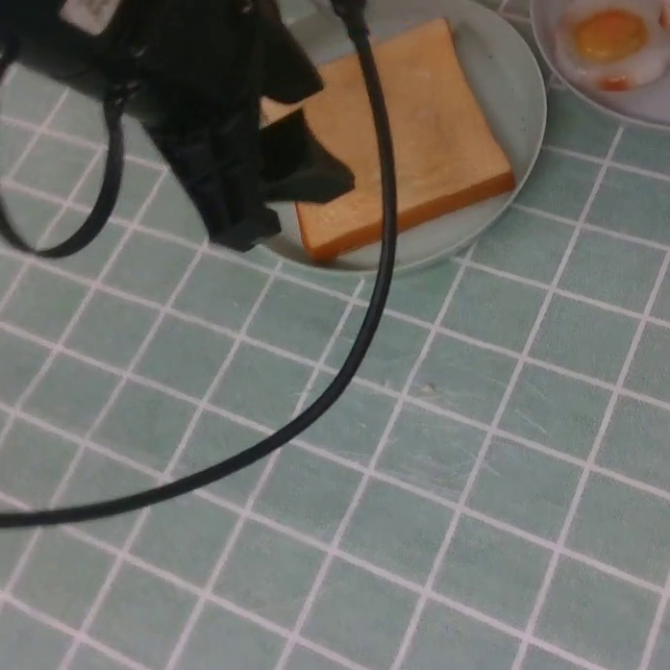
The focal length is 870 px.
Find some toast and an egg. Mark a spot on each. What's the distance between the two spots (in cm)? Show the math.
Toast: pixel (452, 163), depth ≈ 45.2 cm
Egg: pixel (614, 48), depth ≈ 48.1 cm
Offset in the image plane ≈ 11.3 cm
Depth offset = 48.1 - 45.2 = 2.9 cm
Total distance = √(offset in the image plane² + depth offset²) = √(11.3² + 2.9²) = 11.7 cm
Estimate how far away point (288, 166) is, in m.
0.36
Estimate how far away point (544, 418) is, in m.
0.41
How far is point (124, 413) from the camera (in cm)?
46.2
